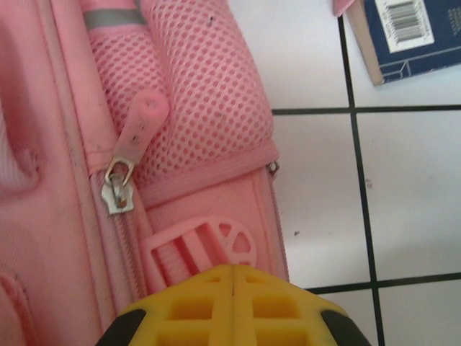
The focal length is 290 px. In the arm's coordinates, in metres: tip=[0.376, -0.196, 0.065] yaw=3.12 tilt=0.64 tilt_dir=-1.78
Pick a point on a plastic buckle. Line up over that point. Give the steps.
Plastic buckle: pixel (208, 249)
Going straight down, the gripper lands at: (217, 257)
Error right in the image ~ -0.009 m
Error up in the image ~ 0.010 m
Image right, in the arm's axes = (cos(yaw), sin(yaw)) = (cos(3.12), sin(3.12)) = (-1.000, 0.022)
Image up, in the arm's axes = (-sin(yaw), cos(yaw)) = (-0.022, -1.000)
Move = error right * image right + error up * image up = -0.009 * (-1.000, 0.022) + 0.010 * (-0.022, -1.000) = (0.009, -0.010) m
New position = tip + move = (0.376, -0.196) + (0.009, -0.010) = (0.385, -0.206) m
Distance to move = sqrt(0.009**2 + (-0.010)**2) = 0.013 m
Lined up to begin with (within 0.02 m)? 0.013 < 0.02, so yes
